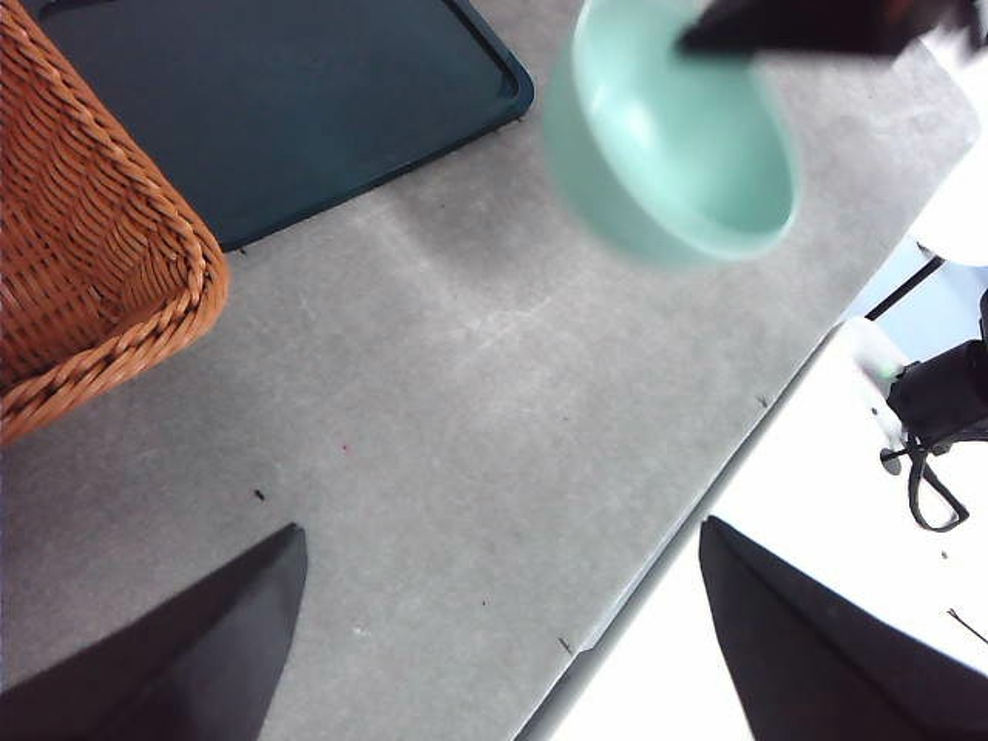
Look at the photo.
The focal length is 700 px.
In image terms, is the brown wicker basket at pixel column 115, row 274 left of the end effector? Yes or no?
yes
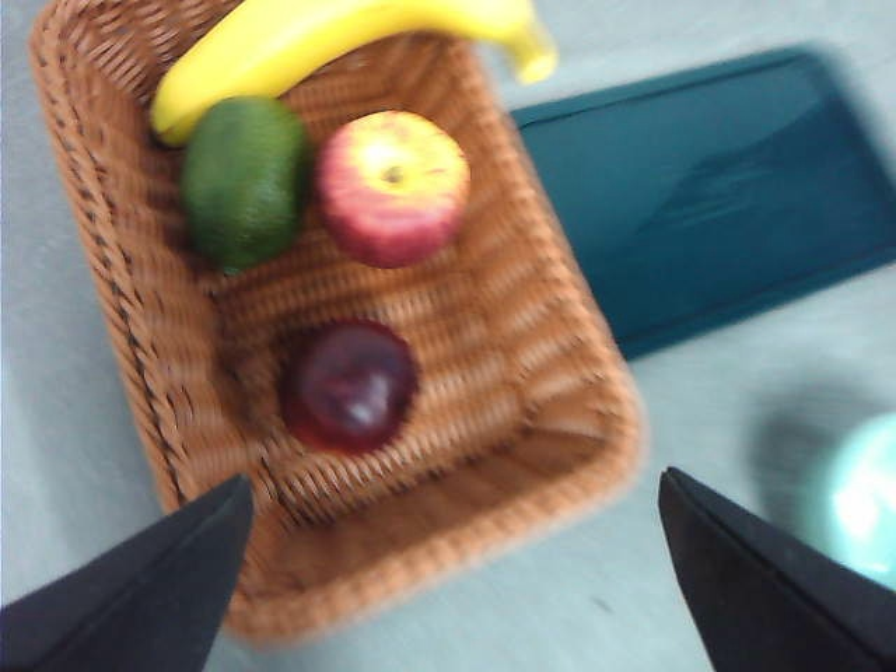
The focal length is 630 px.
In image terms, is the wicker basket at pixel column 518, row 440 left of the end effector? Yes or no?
no
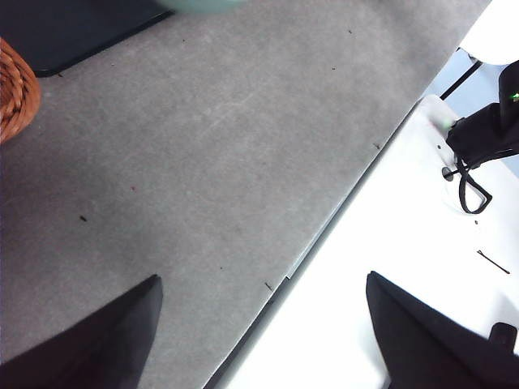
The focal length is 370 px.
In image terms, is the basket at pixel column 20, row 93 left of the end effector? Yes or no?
yes
